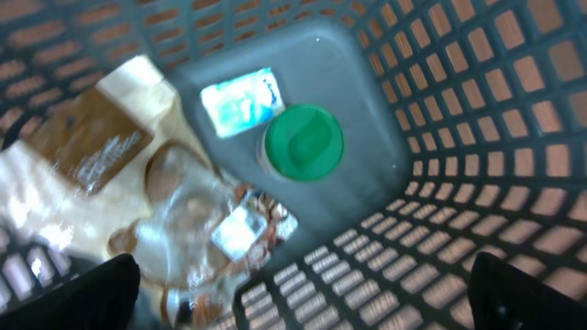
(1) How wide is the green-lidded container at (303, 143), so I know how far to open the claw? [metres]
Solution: 0.067 metres
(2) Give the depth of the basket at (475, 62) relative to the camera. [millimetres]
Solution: 239 millimetres
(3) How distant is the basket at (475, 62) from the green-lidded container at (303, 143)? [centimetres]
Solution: 15.4 centimetres
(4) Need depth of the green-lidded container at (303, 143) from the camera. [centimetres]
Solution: 24.7 centimetres
